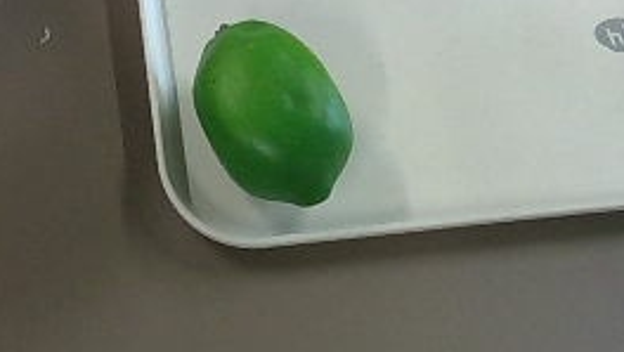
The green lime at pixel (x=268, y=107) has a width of 4.8 cm.
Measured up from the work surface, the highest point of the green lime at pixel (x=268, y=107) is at 4.8 cm.
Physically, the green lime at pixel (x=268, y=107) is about 7.1 cm in length.
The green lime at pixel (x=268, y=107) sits 37.6 cm from the camera.
